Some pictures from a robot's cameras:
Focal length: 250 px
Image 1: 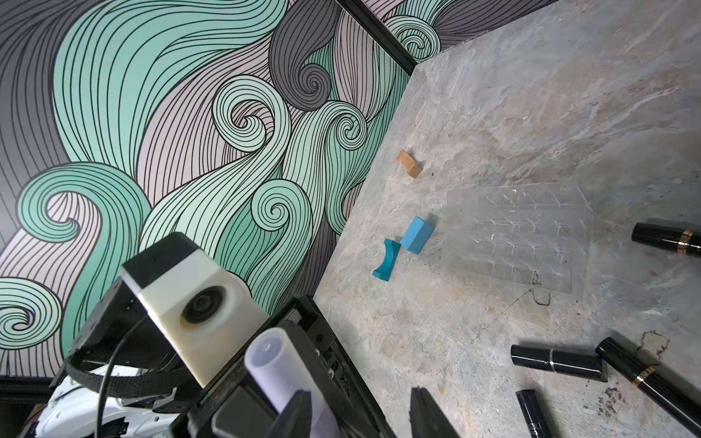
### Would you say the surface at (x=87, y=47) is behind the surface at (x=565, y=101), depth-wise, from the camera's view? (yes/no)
yes

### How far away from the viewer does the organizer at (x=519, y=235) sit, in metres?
0.311

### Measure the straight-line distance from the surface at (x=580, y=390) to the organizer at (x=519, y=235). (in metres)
0.152

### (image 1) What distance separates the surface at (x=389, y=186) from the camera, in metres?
0.551

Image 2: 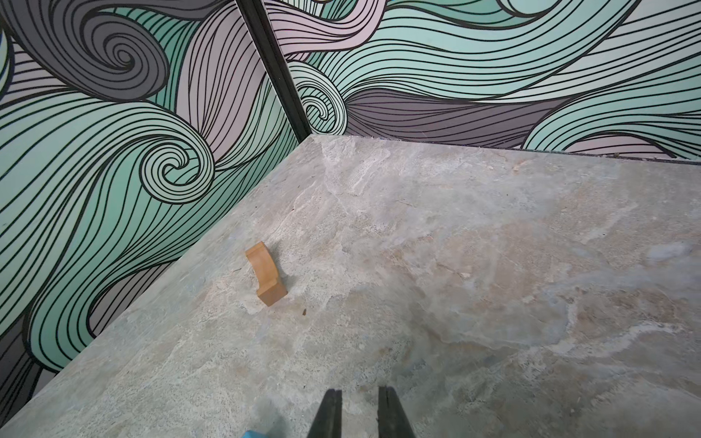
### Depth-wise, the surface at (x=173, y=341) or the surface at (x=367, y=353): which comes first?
surface at (x=367, y=353)

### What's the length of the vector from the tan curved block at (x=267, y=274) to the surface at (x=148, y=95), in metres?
0.294

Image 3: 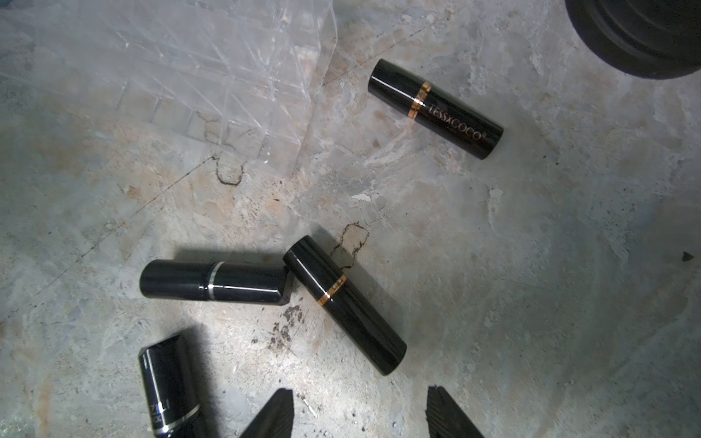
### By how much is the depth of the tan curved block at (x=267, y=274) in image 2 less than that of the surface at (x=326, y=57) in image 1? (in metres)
0.364

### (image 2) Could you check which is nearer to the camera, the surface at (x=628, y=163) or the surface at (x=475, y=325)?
surface at (x=475, y=325)

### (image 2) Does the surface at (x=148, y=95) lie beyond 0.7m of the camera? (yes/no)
no

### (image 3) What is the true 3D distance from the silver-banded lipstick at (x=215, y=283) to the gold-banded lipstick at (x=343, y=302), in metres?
0.070

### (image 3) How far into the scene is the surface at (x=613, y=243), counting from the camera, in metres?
0.140

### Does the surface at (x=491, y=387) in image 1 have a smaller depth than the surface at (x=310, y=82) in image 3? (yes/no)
no

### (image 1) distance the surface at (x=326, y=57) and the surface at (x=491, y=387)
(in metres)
0.701

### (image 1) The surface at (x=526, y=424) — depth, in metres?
0.256

